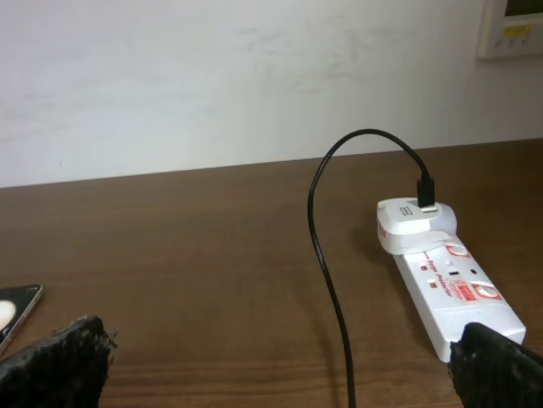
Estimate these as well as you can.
### depth of point 302,96
580 mm

### Which one is less deep in the scene, point 85,81 or point 118,258?
point 118,258

### Can you tell if point 172,120 is more than 270 mm away from the camera? Yes or no?
yes

### Between point 119,271 and point 502,313, which is further from where the shot was taken?
point 119,271

### From the camera, how far is point 169,312?
348 mm

### How distant is point 502,313 from point 302,96?
418 mm

